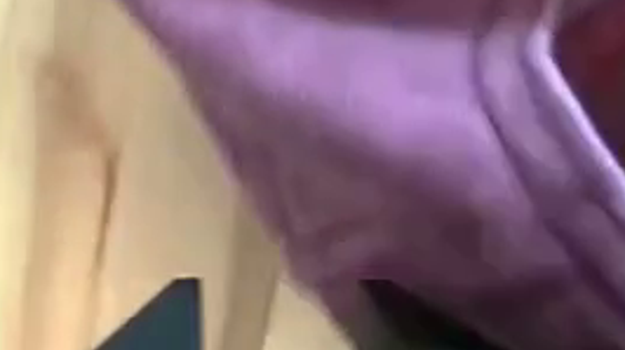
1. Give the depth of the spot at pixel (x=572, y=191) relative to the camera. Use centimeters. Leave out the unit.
8.7
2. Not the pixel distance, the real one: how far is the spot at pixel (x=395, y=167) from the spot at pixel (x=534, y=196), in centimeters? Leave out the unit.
1.6
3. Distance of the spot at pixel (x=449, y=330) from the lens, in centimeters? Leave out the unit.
8.8
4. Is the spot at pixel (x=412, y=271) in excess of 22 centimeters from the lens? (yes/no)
no
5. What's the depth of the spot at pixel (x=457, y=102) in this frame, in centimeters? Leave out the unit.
9.4
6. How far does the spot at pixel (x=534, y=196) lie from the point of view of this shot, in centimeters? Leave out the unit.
8.8
